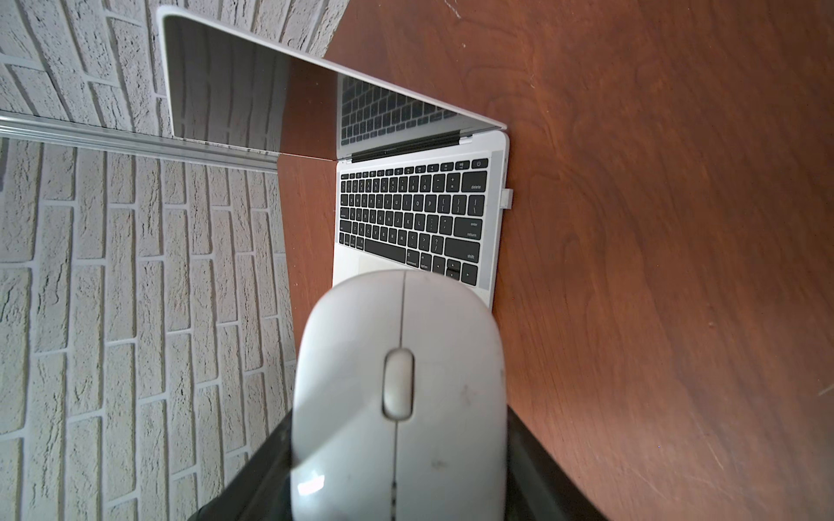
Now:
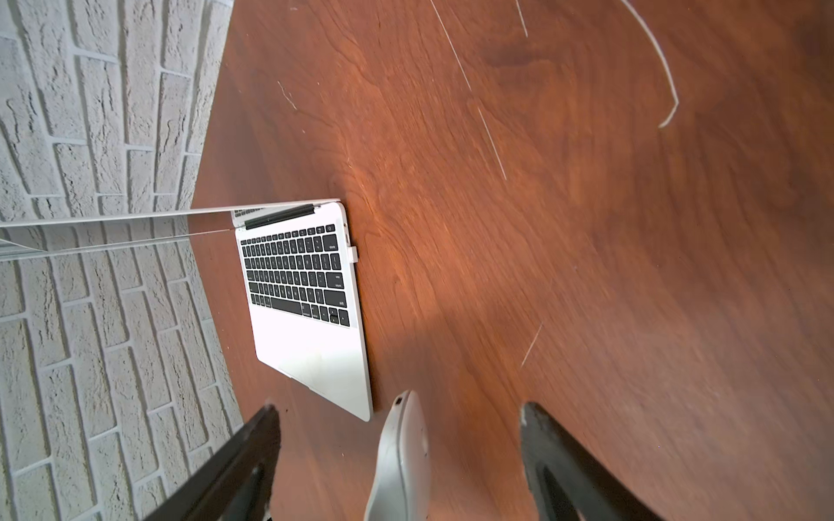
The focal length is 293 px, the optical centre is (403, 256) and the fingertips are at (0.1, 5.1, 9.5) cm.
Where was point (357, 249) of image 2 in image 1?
[514, 194]
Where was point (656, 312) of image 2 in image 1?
out of view
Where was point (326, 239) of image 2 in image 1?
[469, 176]
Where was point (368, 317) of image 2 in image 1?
[504, 279]
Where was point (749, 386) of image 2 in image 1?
out of view
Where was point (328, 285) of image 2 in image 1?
[454, 233]
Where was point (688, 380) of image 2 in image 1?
out of view
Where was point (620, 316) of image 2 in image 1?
out of view
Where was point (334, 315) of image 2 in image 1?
[453, 270]
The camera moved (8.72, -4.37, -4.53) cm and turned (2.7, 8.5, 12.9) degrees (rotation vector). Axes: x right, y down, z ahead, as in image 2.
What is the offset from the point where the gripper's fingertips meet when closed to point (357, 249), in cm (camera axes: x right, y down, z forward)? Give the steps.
Same point in image 1: (514, 194)
Lens distortion: small
Without the rotation = (514, 194) rotated by (-2.7, -8.5, -12.9) degrees = (452, 193)
Shift in x = 452 - 357 = 95 px
Pixels from centre = 452 - 403 = 49 px
Depth = (focal length * move right - pixels from centre * move ahead) / shift = (293 * 8.72 - 49 * (-4.53)) / 95 = (2554.96 - (-221.97)) / 95 = 2776.93 / 95 = 29.2 cm
Right of the camera = (x - centre x) * depth / focal length = (357 - 403) * 29.2 / 293 = -4.6 cm
Down from the camera = (y - centre y) * depth / focal length = (249 - 256) * 29.2 / 293 = -0.7 cm
Offset = (right, down, depth) - fingertips = (-4.6, -0.7, 29.2) - (0.1, 5.1, 9.5) = (-4.7, -5.8, 19.7) cm
Between the fingers? no
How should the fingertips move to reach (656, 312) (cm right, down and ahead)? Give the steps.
Same point in image 1: out of view, so can't triangulate
Estimated depth ~ 14.1 cm
Right of the camera ~ 12.3 cm
Down from the camera ~ 2.6 cm
Offset = (right, down, depth) - fingertips = (12.3, 2.6, 14.1) - (0.1, 5.1, 9.5) = (12.2, -2.5, 4.6) cm
Between the fingers? no
